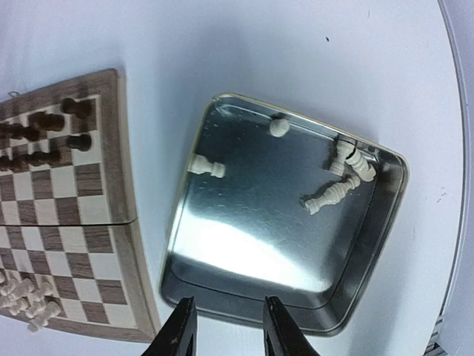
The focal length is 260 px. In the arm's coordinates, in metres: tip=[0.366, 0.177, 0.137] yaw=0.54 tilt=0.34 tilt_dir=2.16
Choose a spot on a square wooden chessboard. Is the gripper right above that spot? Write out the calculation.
Square wooden chessboard: pixel (69, 229)
Spot straight below the gripper: (232, 214)
Offset right in the picture ≈ -0.162 m
Offset up in the picture ≈ -0.012 m
Picture right, in the arm's axes = (cos(yaw), sin(yaw)) = (cos(0.54), sin(0.54)) = (0.858, 0.514)
Picture up, in the arm's axes = (-sin(yaw), cos(yaw)) = (-0.514, 0.858)
Move = offset right × picture right + offset up × picture up = -0.162 × (0.858, 0.514) + (-0.012) × (-0.514, 0.858) = (-0.133, -0.094) m
Goal = tip + move = (0.366, 0.177) + (-0.133, -0.094) = (0.233, 0.083) m
Length of the move = √((-0.133)² + (-0.094)²) = 0.163 m
Lined up (within 0.02 m)? 0.163 ≥ 0.02, so no
